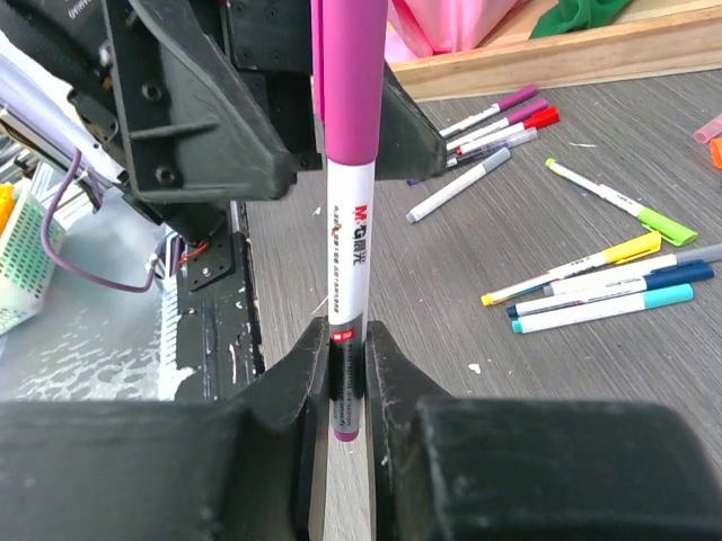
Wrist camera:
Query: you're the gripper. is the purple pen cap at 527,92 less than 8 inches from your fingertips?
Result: No.
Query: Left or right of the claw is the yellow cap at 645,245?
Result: Right.
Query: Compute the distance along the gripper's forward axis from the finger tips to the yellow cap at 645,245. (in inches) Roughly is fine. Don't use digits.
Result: Six inches.
